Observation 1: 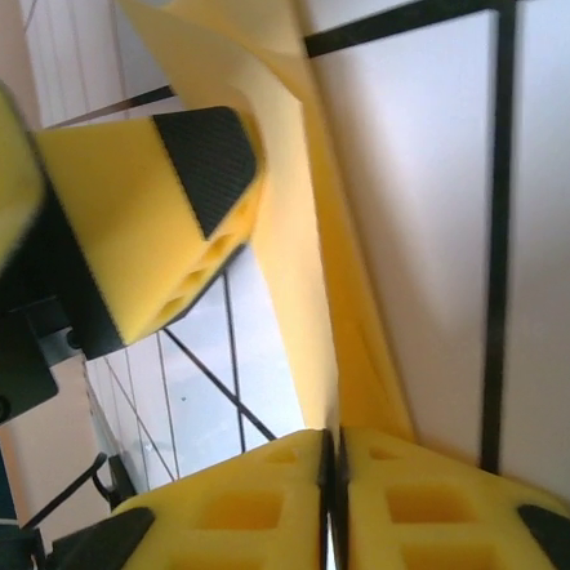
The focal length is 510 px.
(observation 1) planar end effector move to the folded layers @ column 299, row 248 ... Left: 7 millimeters, then up: 29 millimeters
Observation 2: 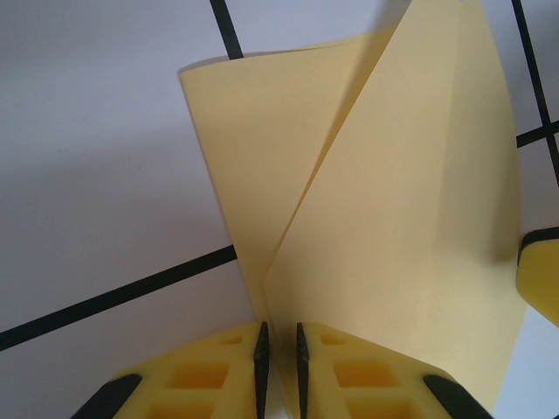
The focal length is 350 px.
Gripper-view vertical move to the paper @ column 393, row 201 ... Up
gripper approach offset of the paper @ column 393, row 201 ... 26 millimeters
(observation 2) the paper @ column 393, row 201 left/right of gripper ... Right
